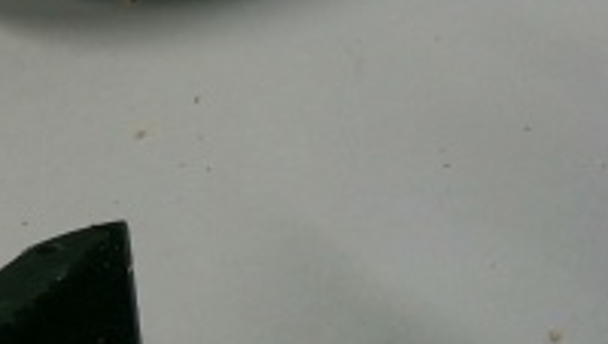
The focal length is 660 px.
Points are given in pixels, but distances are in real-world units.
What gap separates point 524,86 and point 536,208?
32mm

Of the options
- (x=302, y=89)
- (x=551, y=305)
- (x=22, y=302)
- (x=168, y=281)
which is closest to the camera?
(x=22, y=302)

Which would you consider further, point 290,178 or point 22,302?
point 290,178

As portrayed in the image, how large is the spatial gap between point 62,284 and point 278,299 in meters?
0.061

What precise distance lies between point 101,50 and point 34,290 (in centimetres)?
12.4

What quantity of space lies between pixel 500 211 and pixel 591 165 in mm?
22

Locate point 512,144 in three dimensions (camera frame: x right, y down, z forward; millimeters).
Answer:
(45, -6, 137)

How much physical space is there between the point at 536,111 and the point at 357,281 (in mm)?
55

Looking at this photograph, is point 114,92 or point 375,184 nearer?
point 375,184

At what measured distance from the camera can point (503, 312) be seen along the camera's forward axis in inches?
4.60

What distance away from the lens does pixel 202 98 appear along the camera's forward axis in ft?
0.546

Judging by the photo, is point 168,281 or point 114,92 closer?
point 168,281

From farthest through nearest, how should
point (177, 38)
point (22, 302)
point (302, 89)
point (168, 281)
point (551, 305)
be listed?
point (177, 38) → point (302, 89) → point (168, 281) → point (551, 305) → point (22, 302)

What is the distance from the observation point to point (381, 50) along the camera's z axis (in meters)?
0.162

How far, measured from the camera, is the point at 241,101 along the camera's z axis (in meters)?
0.163

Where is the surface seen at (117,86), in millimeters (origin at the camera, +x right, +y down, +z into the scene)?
(-46, -22, 176)

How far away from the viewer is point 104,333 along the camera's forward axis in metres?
0.083

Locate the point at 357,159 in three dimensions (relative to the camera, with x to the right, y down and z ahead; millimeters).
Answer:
(12, -3, 145)

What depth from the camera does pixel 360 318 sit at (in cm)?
12.4

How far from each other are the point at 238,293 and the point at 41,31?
0.352 feet

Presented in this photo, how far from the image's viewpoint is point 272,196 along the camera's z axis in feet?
0.474

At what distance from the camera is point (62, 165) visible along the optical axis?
0.164m

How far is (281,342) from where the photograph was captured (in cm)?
12.5
